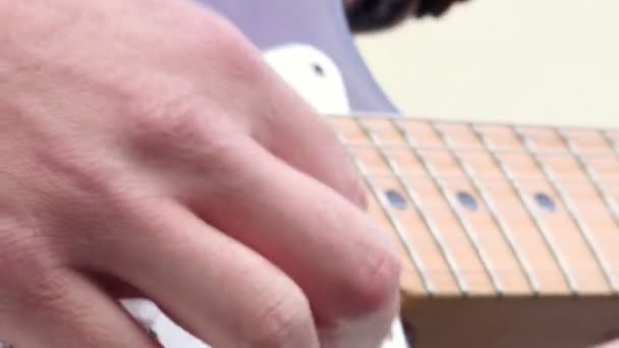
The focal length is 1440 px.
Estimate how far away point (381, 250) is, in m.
0.33
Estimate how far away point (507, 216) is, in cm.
44.5
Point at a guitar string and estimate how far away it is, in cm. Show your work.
Location: (483, 151)
Edge pixels: (346, 145), (615, 155)
Apparent size = √((615 − 346)² + (155 − 145)²) = 269 px
Real size ≈ 9.2 cm
Depth = focal length × real size / apparent size = 1440 × 9.2 / 269 = 49.2 cm
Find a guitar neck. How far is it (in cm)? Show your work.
Location: (493, 204)
Edge pixels: (330, 122), (617, 236)
Apparent size = √((617 − 330)² + (236 − 122)²) = 309 px
Real size ≈ 9.6 cm
Depth = focal length × real size / apparent size = 1440 × 9.6 / 309 = 44.7 cm
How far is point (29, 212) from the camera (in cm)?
31.2
